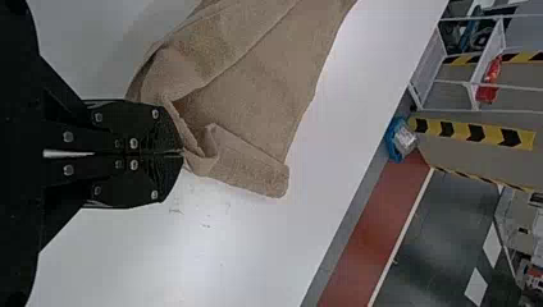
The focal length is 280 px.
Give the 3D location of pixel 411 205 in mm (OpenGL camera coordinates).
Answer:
(1340, -523, -2728)

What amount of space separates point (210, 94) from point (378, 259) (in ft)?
8.620

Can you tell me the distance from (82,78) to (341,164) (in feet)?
1.287

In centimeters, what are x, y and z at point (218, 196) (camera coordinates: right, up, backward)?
(-7.2, -5.5, -34.8)

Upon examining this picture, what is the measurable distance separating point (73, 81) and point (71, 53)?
0.075 ft

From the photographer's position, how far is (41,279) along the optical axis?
9.80 inches

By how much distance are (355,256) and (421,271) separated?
5.631ft

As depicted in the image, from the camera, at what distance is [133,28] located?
254mm

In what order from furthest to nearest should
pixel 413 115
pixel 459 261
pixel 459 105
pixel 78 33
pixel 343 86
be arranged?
pixel 459 261
pixel 413 115
pixel 459 105
pixel 343 86
pixel 78 33

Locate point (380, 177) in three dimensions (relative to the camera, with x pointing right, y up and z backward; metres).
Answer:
(0.841, -0.199, -2.219)

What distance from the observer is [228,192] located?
357 millimetres

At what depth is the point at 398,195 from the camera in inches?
98.51

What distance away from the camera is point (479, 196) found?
4.315 meters

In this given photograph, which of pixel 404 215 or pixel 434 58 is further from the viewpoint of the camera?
pixel 404 215

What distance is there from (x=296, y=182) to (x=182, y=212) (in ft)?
0.589

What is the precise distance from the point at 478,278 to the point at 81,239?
712.2cm

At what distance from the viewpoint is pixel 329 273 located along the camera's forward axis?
2.034 metres

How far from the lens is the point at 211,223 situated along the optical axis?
351mm

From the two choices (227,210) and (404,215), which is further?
(404,215)

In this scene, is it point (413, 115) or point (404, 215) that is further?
point (404, 215)

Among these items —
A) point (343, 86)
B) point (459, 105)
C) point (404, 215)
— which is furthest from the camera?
point (404, 215)

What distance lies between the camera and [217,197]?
348mm

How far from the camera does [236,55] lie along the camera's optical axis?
30.4cm
